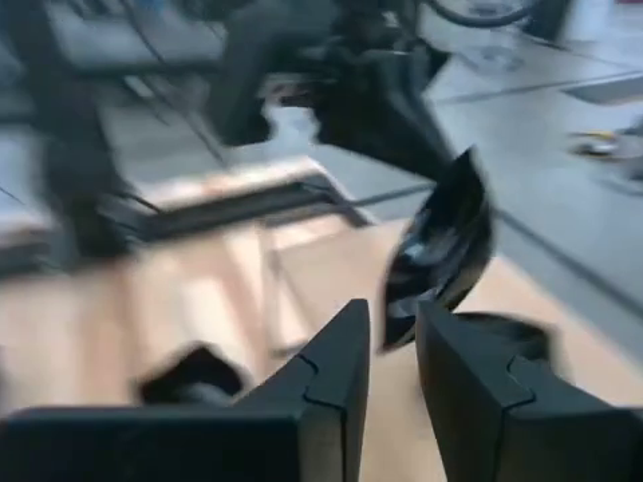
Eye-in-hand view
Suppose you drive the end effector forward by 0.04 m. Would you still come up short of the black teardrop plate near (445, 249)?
yes
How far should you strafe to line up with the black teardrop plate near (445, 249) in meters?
right: 0.034 m
